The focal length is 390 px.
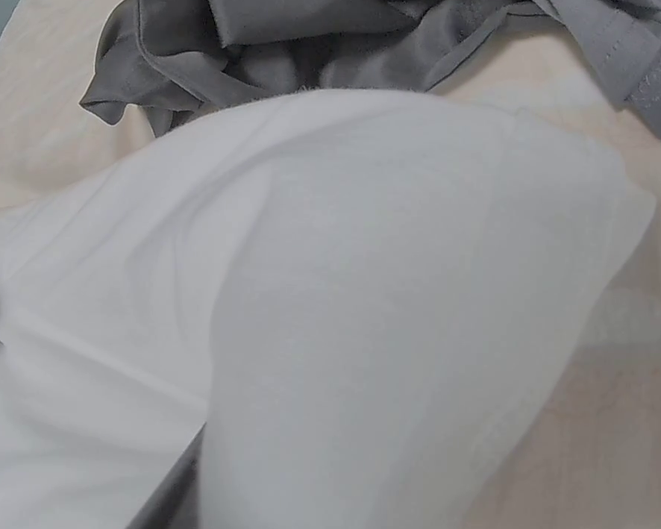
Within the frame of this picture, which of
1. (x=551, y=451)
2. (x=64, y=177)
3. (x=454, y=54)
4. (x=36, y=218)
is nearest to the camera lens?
(x=551, y=451)

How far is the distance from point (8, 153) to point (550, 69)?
1.518 ft

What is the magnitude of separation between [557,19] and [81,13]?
487mm

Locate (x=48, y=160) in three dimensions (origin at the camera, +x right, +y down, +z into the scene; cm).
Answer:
(-22.7, -8.0, 25.1)

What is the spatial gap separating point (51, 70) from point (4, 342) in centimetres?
30.9

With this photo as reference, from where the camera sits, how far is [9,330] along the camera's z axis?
206 mm

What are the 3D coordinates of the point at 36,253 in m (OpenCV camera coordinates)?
(-0.178, -0.002, 0.193)

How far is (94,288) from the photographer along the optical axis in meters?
0.17

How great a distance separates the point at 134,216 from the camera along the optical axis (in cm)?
16.5

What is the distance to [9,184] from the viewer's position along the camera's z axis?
0.28 metres

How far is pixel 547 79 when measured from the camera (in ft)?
0.40

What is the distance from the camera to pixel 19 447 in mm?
179

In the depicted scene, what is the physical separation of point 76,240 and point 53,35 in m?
0.41

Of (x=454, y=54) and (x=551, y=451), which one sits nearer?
(x=551, y=451)

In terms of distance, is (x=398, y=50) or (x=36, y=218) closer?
(x=398, y=50)

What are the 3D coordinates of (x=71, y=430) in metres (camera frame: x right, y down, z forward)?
(-0.135, 0.096, 0.174)

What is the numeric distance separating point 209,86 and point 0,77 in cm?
66.2

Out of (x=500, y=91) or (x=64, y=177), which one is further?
(x=64, y=177)

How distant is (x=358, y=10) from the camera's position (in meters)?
0.12

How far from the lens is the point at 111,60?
14.1 centimetres

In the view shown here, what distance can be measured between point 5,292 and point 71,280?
0.09m

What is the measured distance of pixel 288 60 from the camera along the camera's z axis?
0.13 meters

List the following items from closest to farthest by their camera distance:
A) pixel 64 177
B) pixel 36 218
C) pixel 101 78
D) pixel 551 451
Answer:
pixel 551 451 → pixel 101 78 → pixel 36 218 → pixel 64 177
